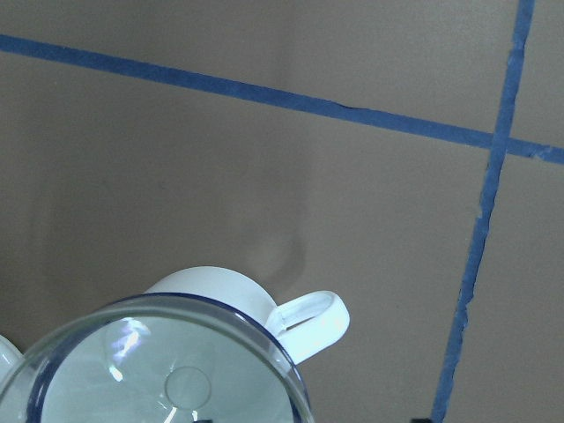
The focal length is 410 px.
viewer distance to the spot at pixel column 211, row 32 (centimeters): 24
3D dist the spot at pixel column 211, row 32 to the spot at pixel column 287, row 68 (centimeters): 5
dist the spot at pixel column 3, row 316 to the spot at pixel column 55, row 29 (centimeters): 17
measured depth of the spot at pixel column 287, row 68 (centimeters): 24
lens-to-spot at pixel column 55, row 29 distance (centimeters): 24
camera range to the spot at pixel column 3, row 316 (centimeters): 25
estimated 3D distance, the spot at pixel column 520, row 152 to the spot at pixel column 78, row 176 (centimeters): 26
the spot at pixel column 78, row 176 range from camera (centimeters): 24
